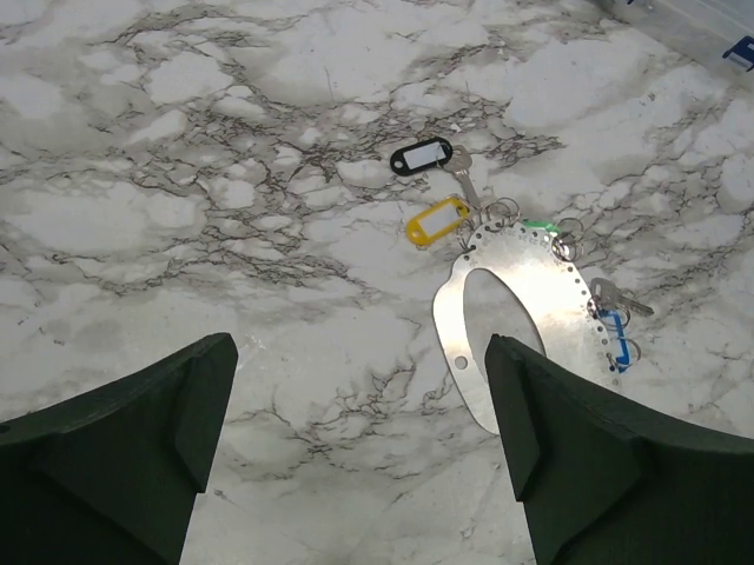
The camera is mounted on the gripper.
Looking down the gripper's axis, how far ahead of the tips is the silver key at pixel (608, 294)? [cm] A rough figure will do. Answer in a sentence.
Measured along the approach axis, the fingertips are short of the silver key at pixel (608, 294) by 14 cm.

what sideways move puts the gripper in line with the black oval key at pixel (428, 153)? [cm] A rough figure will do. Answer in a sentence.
The left-right offset of the black oval key at pixel (428, 153) with respect to the end effector is 4 cm to the right.

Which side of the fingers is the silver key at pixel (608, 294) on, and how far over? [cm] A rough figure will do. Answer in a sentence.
In the left-right direction, the silver key at pixel (608, 294) is displaced from the claw by 18 cm to the right.

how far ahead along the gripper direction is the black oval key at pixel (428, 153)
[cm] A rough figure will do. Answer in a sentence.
Along where the gripper points, the separation between its tips and the black oval key at pixel (428, 153) is 22 cm.

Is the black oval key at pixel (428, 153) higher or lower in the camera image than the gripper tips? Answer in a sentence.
The black oval key at pixel (428, 153) is higher in the camera image.

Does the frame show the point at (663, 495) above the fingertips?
No.

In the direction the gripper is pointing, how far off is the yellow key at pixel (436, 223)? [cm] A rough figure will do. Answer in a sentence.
Moving straight along its axis, the tool tip reaches the level of the yellow key at pixel (436, 223) after 17 cm.

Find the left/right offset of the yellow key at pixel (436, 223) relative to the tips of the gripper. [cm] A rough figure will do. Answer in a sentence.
Centering the tool tip on the yellow key at pixel (436, 223) calls for a sideways translation of 5 cm to the right.

